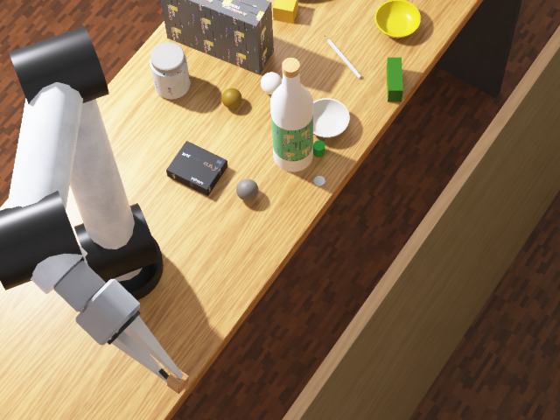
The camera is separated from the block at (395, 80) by 7.9 ft.
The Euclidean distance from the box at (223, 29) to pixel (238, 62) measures 0.3 ft.
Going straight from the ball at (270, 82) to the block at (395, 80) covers 0.8 ft.
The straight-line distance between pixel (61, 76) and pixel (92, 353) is 1.9 ft.
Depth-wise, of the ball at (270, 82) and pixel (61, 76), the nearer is pixel (61, 76).
